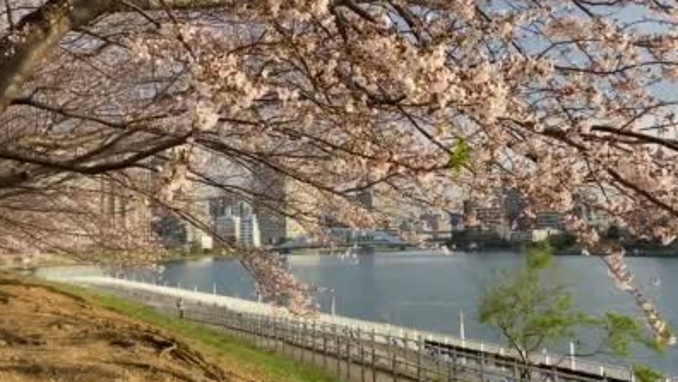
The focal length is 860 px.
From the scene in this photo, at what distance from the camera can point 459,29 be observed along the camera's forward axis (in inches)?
234

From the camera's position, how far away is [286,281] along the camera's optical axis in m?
11.7

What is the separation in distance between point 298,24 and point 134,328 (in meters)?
5.22

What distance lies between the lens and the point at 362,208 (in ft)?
37.2

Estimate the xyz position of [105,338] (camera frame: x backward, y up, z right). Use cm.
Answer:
(-892, -150, -239)

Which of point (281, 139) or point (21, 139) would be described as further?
point (21, 139)

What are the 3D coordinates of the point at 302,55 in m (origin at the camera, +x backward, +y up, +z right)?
(-5.60, 0.88, -0.24)

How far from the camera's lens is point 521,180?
697 centimetres

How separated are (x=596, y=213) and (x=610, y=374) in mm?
20240

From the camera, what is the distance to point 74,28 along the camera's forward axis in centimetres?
756

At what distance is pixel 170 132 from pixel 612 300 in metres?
45.6

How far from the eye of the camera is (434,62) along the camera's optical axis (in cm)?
467

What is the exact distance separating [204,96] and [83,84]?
7.90 meters

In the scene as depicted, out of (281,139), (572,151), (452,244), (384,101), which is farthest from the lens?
(452,244)

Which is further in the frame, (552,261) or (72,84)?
(552,261)

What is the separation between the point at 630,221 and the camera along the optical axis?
7312mm

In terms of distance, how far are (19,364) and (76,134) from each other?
668 cm

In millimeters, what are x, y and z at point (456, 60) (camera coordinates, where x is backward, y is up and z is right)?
(-5681, 863, 778)

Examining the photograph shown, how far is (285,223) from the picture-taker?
41.6ft

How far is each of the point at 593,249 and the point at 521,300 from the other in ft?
79.8

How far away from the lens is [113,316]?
16468mm

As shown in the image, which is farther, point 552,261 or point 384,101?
point 552,261

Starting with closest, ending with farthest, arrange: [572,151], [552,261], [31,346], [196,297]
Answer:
[572,151] < [31,346] < [552,261] < [196,297]
